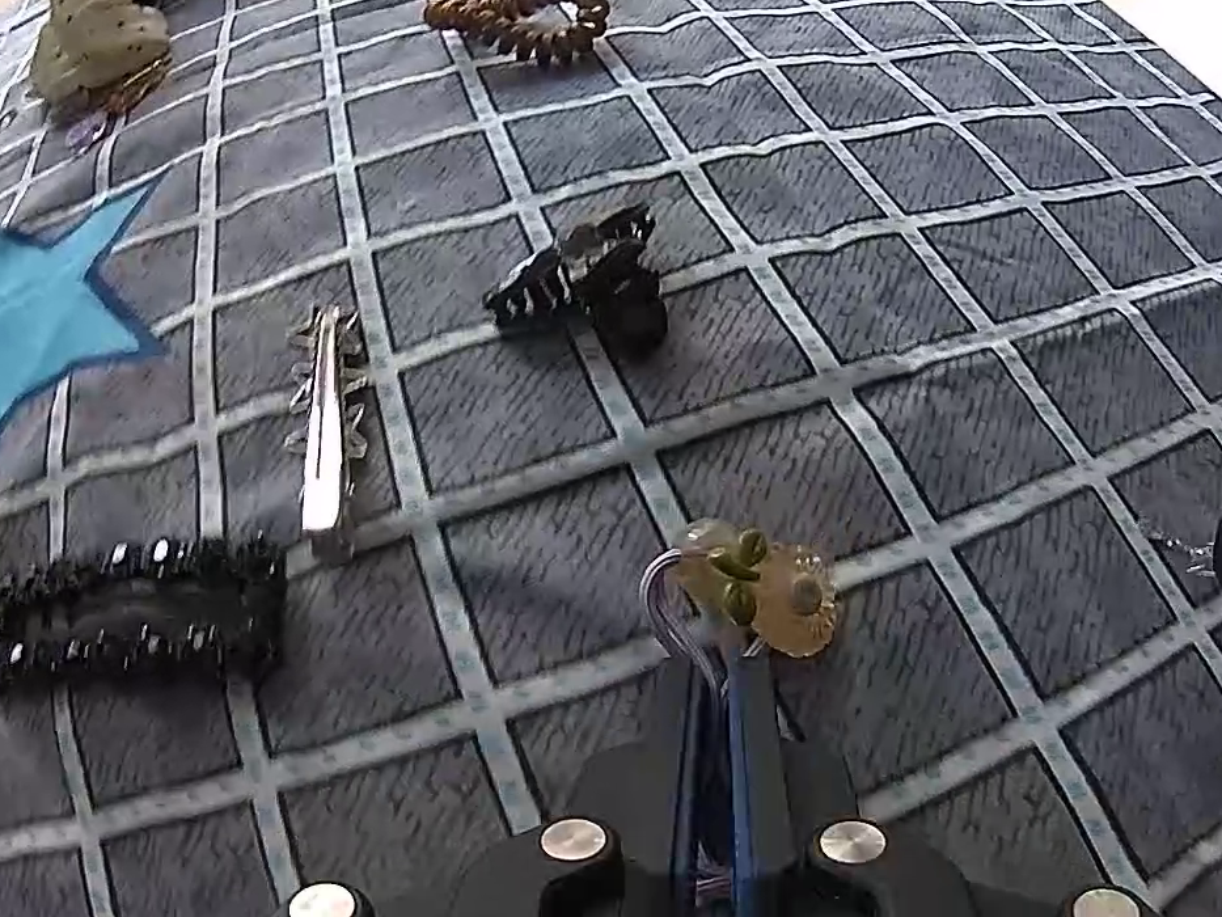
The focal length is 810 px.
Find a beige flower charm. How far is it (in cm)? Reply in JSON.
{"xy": [760, 587], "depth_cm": 13.4}
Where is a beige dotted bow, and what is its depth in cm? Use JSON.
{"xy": [101, 21], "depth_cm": 21.6}
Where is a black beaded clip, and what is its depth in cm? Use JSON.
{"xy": [140, 616], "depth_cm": 12.3}
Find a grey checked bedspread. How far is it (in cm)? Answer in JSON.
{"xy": [969, 207], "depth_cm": 20.3}
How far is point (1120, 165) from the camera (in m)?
0.224
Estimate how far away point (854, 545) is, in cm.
14.8
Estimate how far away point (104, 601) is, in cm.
12.4
